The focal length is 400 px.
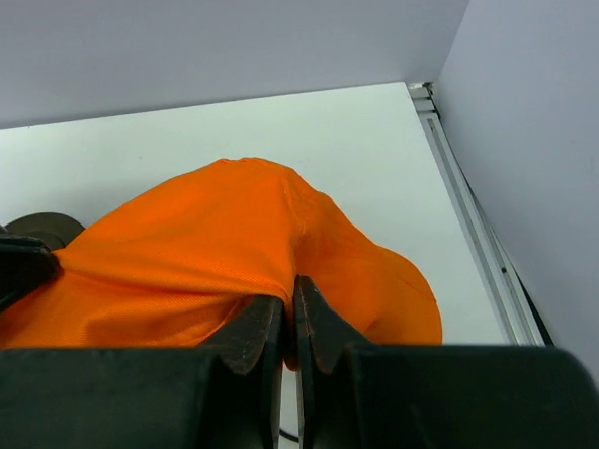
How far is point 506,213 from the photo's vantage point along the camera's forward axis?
0.553 m

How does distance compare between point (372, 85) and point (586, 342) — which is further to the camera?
point (372, 85)

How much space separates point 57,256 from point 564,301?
518 millimetres

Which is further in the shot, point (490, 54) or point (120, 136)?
point (120, 136)

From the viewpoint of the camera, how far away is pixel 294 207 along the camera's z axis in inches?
5.98

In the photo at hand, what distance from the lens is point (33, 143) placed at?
60.7cm

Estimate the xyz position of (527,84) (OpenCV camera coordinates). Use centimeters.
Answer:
(27.1, -16.7, 47.6)

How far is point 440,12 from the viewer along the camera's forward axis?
22.41 inches

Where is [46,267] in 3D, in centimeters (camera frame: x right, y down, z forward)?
(-9.3, 1.6, 14.2)

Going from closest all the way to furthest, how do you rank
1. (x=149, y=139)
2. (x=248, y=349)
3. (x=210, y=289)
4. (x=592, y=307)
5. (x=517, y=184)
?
(x=248, y=349), (x=210, y=289), (x=592, y=307), (x=517, y=184), (x=149, y=139)

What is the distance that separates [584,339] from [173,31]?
62.8cm

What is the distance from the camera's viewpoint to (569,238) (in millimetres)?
445

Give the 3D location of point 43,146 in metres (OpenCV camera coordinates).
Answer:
(-0.398, -0.122, 0.604)

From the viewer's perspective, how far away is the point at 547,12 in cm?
42.9

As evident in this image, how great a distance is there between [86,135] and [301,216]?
589 millimetres

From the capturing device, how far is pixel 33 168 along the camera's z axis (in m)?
0.585

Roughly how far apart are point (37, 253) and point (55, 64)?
0.530 meters

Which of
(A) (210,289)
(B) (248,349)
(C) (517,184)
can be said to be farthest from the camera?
(C) (517,184)

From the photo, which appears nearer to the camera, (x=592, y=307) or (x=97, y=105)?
(x=592, y=307)

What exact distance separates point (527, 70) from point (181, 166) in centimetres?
46.9

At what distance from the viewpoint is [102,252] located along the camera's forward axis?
5.74 inches

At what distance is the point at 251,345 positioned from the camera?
0.080 meters

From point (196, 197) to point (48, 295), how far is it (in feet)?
0.219
